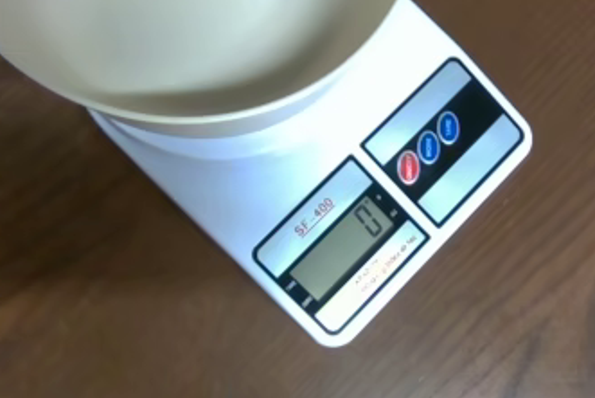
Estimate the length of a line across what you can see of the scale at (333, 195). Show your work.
Physical size ≈ 15.1 cm
Opposite edges: (210, 237), (427, 18)
Apparent size = √((427 - 210)² + (237 - 18)²) = 308 px
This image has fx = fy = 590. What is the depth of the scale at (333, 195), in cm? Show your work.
Depth = focal length · physical size / apparent size = 590 · 15.1 / 308 = 28.9 cm
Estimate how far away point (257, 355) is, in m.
0.281
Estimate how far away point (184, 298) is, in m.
0.281
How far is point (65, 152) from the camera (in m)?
0.284
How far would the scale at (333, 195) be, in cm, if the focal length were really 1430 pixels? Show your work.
Depth = focal length · physical size / apparent size = 1430 · 15.1 / 308 = 70.1 cm
